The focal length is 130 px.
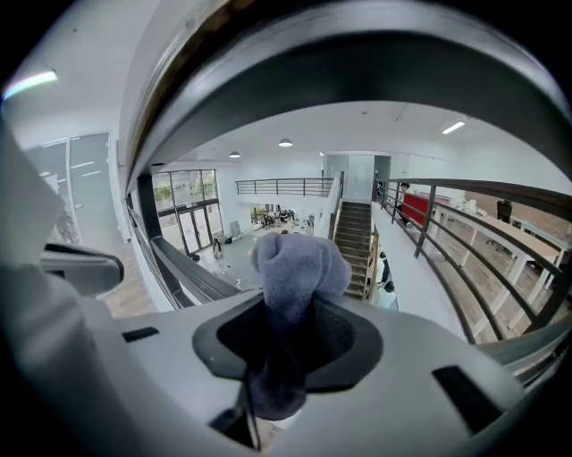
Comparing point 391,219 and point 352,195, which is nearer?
point 391,219

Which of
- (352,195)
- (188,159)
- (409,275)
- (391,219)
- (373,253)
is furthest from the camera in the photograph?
(352,195)

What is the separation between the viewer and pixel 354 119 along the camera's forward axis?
4293mm

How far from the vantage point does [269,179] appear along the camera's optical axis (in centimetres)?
719.9

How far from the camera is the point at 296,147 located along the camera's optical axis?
19.425 feet

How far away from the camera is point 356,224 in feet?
15.575

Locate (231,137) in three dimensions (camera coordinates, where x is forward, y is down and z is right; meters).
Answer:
(5.974, -4.538, -2.920)

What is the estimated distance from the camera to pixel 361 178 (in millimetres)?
6518

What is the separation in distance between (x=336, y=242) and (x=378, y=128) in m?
4.837

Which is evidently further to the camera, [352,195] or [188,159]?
[352,195]

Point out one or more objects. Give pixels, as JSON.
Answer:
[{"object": "handrail", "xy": [357, 54]}, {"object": "bunched cloth", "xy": [299, 269]}]

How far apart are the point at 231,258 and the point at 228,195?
13.158 ft

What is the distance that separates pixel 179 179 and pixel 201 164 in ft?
4.557

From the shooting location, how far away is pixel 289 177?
685.4cm

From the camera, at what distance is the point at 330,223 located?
414.1cm

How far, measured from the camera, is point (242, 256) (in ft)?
22.474

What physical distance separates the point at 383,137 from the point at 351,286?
5.659 metres

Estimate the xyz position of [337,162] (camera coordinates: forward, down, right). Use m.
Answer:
(6.886, -3.548, 2.793)
